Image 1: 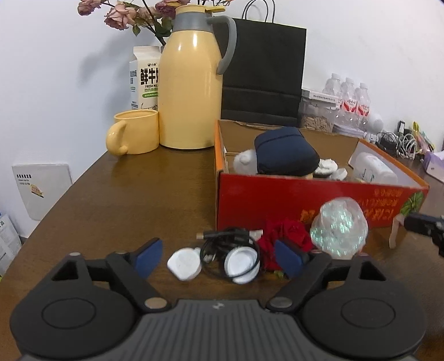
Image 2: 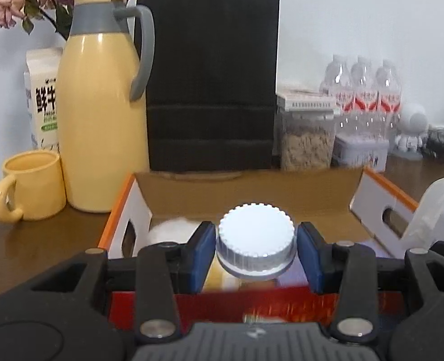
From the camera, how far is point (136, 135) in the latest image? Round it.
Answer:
47 cm.
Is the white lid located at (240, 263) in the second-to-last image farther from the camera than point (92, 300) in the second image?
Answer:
Yes.
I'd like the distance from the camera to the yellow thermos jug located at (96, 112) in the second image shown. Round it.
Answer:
42 cm.
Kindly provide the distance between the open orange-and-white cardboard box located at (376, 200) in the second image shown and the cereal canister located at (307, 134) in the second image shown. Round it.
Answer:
22 cm.
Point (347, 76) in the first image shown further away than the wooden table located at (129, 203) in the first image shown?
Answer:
Yes.
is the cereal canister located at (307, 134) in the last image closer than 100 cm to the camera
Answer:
Yes.
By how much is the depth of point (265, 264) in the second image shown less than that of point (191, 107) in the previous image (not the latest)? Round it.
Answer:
27 cm.
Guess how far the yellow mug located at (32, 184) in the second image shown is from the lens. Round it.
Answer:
42 cm.
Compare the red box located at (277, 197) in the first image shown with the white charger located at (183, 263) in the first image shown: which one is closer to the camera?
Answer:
The white charger.
